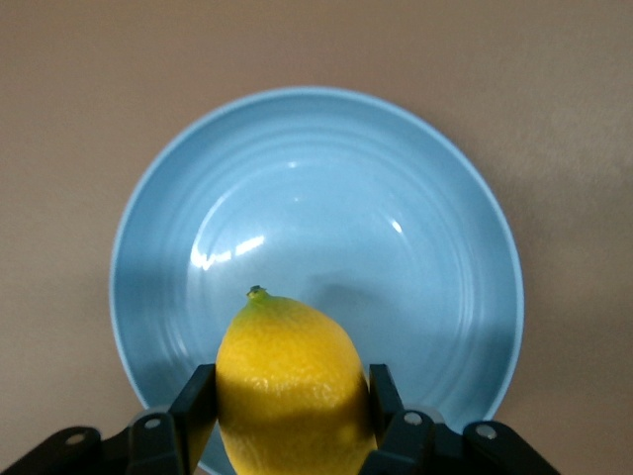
Query: Any idea how far pixel <416, 213> is from the blue plate at <326, 198>? (Unit: millimeters) Digits only.
Result: 45
Query: Estimate the distance between the camera and the blue plate at <326, 198>. (Unit: millimeters) Digits only.
Result: 192
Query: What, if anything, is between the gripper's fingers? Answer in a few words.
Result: a yellow lemon
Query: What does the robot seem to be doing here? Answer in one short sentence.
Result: It seems to be putting a lemon on a blue plate or picking it up from there.
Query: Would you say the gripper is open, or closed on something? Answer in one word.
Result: closed
Query: depth check: pixel <602, 119> beyond the lemon at <292, 382>? Answer yes or no.
Result: Yes
